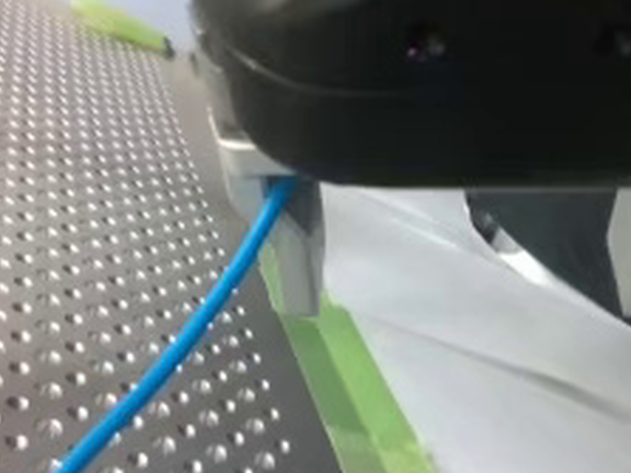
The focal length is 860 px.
Prompt: Please report the distance between the lens and the surface at [38, 344]. I need it in inches. Just the number.
Response: 13.4

Prompt: More than 60 inches between the camera and the surface at [389, 205]? True or false?
Response: False

Prompt: What's the camera depth reading for the surface at [35, 191]? I need it in inches. Just the number.
Response: 17.9

Prompt: Which one is more distant from the lens: the surface at [58, 414] or the surface at [485, 378]?
Response: surface at [485, 378]

Prompt: Kindly provide the distance between the surface at [567, 298] and the surface at [58, 414]. I need it in inches. Just the number.
Response: 21.9

Prompt: Checking: how far is the surface at [199, 151] from my camera right now? I need it in inches. Just the number.
Response: 24.3

Prompt: From where this photo was taken, how far away is the surface at [567, 298]? I need it in inches. Just the number.
Response: 30.2

